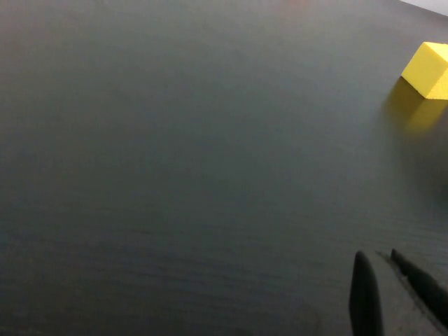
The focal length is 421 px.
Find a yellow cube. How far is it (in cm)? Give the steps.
Pixel: (428, 70)
Edge pixels: (424, 42), (424, 97)
Size in the image = 97 − 42 = 55 px
Physical size ≈ 4.6 cm
Distance from the camera = focal length × physical size / size in the image = 421 × 4.6 / 55 = 35.2 cm
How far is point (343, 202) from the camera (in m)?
0.236
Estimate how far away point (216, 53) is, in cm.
33.1
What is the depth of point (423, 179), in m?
0.277
